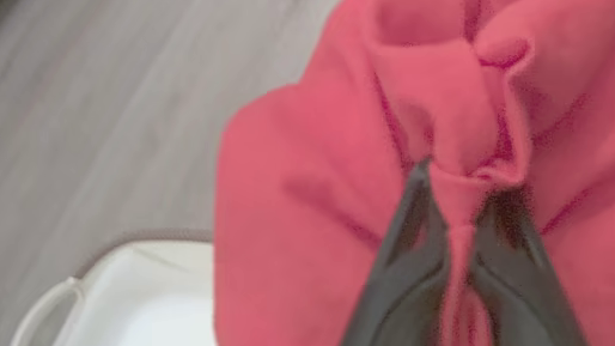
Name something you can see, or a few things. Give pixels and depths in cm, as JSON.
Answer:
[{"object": "white basket", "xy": [52, 344], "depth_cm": 68.9}]

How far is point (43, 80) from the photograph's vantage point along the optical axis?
129.4cm

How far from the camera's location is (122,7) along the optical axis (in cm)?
131.0

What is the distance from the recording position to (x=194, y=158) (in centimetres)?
94.8

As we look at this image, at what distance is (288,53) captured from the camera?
3.180 feet

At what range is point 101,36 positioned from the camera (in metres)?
1.283

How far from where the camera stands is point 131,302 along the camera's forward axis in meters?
0.686

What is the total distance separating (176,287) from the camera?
0.679 meters

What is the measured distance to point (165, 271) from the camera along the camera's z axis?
67.2cm

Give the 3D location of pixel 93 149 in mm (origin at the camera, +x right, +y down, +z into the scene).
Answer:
(-343, -43, 1085)
